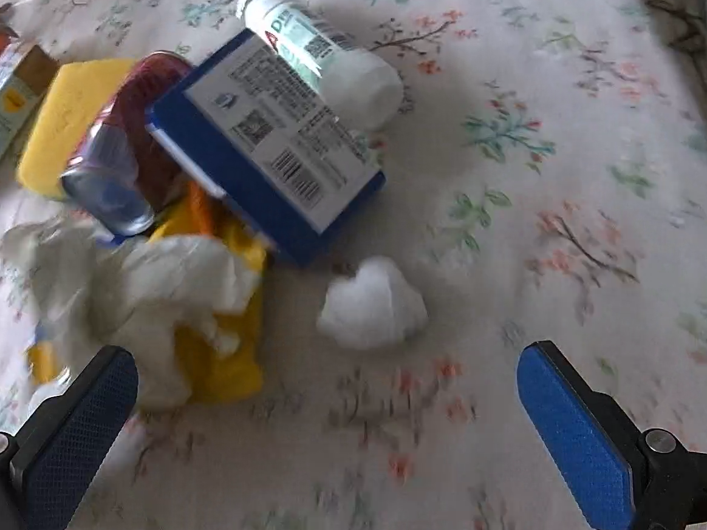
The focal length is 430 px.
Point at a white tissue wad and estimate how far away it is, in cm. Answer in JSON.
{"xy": [371, 310], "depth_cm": 15.8}
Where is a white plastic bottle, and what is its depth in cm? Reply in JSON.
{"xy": [358, 85], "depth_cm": 18.5}
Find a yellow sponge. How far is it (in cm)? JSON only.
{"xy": [81, 91], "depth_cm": 20.8}
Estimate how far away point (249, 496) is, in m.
0.140
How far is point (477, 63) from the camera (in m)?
0.205
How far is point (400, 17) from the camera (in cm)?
22.7
